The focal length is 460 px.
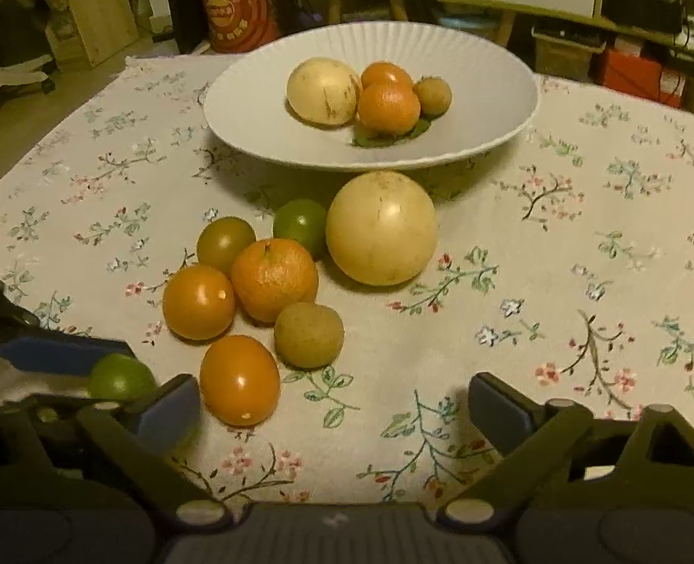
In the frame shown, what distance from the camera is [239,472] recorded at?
156 mm

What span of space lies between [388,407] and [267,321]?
0.207 feet

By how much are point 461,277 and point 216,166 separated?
6.84 inches

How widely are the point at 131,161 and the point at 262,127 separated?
4.27 inches

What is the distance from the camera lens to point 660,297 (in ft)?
0.596

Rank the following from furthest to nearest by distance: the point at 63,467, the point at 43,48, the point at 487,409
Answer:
the point at 43,48, the point at 487,409, the point at 63,467

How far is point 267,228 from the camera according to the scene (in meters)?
0.240

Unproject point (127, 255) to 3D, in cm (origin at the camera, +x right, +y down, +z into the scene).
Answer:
(-12.3, -1.5, 23.6)

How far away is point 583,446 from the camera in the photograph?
7.4 centimetres

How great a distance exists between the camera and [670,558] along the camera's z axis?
0.037m

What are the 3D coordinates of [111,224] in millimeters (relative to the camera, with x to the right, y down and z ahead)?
(-145, -35, 255)

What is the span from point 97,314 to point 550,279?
0.728ft

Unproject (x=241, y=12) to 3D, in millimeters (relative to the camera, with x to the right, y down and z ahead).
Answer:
(-305, -788, 1144)

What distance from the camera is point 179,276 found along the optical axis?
189 millimetres

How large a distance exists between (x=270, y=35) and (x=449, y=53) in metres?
1.135

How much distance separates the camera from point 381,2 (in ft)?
3.321

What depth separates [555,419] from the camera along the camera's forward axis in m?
0.084

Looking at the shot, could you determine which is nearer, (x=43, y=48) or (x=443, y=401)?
(x=443, y=401)

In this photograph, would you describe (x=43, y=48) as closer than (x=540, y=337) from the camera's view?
No

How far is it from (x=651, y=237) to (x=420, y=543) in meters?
0.229

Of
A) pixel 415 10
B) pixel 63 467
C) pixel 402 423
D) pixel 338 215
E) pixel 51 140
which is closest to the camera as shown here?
pixel 63 467

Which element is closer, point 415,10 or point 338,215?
point 338,215

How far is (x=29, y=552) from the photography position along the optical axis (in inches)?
1.45
